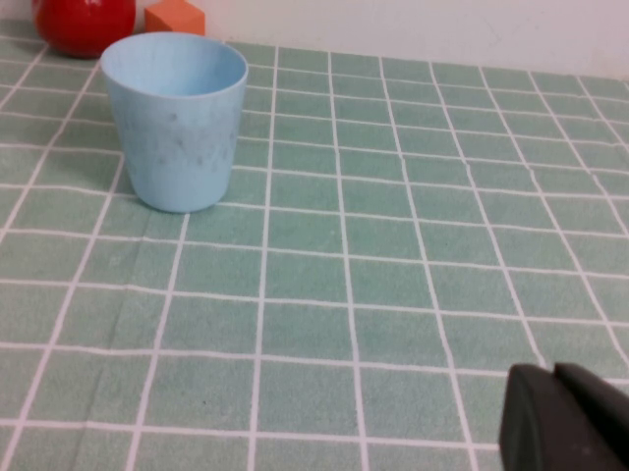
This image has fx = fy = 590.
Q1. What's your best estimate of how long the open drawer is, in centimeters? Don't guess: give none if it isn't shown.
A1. none

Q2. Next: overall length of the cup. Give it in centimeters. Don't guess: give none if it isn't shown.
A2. ~10.6 cm

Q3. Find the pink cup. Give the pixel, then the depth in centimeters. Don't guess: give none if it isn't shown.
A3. none

